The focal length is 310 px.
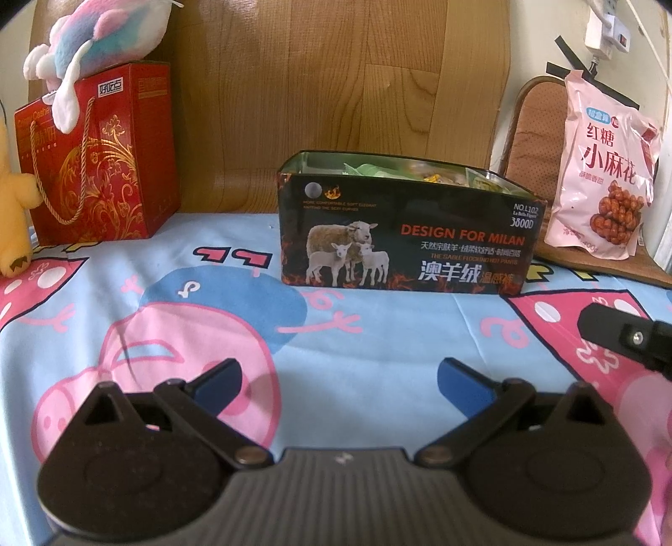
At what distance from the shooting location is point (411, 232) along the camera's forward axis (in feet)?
0.677

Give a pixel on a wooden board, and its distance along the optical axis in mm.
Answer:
[336, 84], 305 mm

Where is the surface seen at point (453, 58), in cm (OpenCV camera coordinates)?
(12.7, -26.6, 27.5)

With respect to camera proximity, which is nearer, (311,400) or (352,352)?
(311,400)

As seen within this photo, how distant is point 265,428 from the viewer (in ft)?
0.434

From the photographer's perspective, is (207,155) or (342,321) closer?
(342,321)

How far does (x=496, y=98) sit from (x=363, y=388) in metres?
0.370

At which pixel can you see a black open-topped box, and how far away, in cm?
(402, 234), 20.7 cm

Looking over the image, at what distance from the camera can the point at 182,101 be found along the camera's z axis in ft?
0.989

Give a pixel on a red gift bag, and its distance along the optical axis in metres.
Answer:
(97, 159), 0.228 metres

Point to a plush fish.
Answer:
(97, 38)

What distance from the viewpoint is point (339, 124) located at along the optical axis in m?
0.337

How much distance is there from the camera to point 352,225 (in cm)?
20.4

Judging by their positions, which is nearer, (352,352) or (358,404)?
(358,404)

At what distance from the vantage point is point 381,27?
258mm

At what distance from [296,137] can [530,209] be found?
0.274 meters

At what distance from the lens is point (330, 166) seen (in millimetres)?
295

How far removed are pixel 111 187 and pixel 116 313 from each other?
164 mm

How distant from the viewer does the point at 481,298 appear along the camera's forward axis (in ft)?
0.748

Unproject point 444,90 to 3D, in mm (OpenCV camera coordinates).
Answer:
(120, -235, 304)

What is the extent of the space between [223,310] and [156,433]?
148 mm
